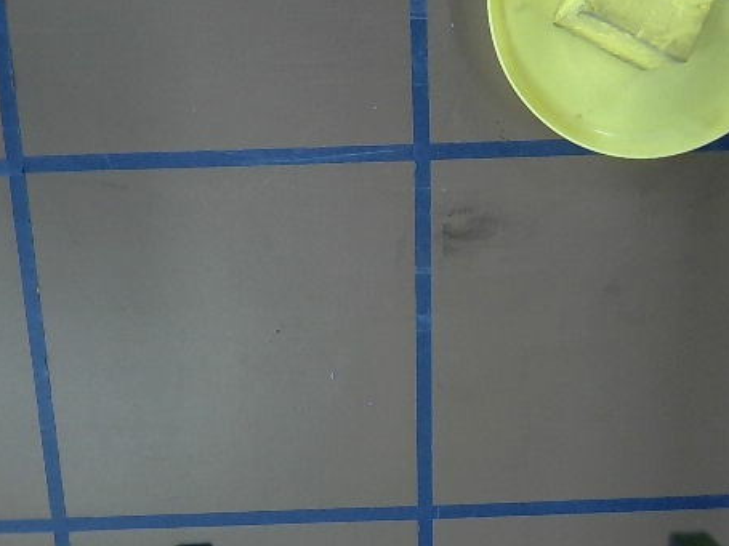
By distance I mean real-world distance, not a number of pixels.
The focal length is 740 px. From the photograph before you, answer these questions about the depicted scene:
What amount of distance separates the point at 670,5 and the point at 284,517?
0.39 meters

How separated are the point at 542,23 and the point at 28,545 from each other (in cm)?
47.4

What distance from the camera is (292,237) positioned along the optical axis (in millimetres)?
460

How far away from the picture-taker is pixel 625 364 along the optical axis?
477 mm

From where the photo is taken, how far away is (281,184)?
45.3cm

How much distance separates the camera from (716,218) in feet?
1.50

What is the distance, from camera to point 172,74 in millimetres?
440

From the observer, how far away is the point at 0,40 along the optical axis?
0.44m

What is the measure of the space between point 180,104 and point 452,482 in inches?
11.75

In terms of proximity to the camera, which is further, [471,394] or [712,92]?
[471,394]

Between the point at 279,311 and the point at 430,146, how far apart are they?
0.14 m

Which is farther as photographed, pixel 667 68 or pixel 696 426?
pixel 696 426

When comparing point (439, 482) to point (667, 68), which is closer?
point (667, 68)

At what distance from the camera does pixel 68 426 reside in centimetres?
48.8

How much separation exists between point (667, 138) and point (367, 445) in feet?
0.88

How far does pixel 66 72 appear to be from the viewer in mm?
440

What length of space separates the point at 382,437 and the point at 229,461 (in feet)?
0.34

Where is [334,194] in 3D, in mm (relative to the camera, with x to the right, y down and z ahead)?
(-19, -48, 455)

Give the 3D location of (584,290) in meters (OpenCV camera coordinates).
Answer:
(0.139, 0.011, 0.467)

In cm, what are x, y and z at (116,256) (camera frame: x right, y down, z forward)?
(-15.4, -1.0, 46.3)

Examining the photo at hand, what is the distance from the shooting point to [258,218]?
0.46 metres
